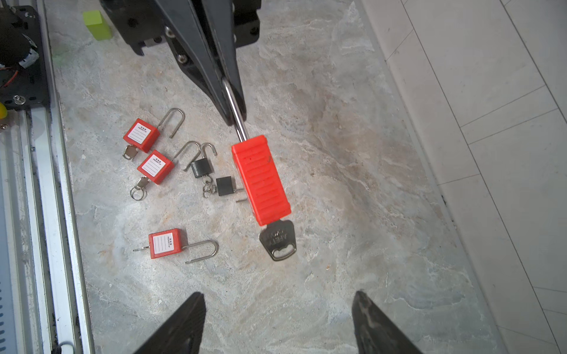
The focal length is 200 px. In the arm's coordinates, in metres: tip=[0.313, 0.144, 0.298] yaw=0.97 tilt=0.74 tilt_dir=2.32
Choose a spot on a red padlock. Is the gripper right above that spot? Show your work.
Red padlock: pixel (142, 134)
Spot straight below the gripper: (240, 260)
Offset right in the picture ≈ -0.185 m
Offset up in the picture ≈ 0.210 m
Picture right, in the arm's axes = (cos(yaw), sin(yaw)) = (cos(0.97), sin(0.97)) = (0.565, 0.825)
Picture up, in the arm's axes = (-sin(yaw), cos(yaw)) = (-0.825, 0.565)
Move = offset right · picture right + offset up · picture up = -0.185 · (0.565, 0.825) + 0.210 · (-0.825, 0.565) = (-0.278, -0.034) m
Goal = tip + move = (0.313, 0.144) + (-0.278, -0.034) = (0.035, 0.110) m
Length of the move = √((-0.278)² + (-0.034)²) = 0.280 m
Lined up (within 0.02 m)? 0.280 ≥ 0.02, so no
